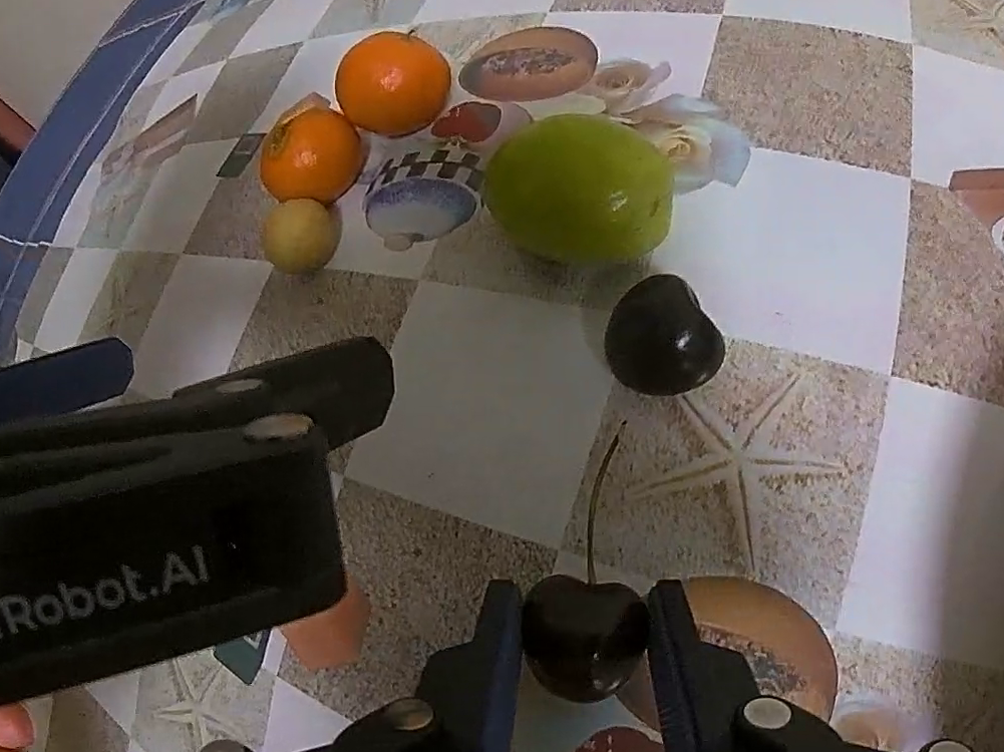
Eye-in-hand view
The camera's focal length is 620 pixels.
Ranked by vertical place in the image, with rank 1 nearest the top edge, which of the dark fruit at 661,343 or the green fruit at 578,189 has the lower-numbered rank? the green fruit
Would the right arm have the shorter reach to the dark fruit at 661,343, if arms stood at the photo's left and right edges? yes
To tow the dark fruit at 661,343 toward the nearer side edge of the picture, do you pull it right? yes
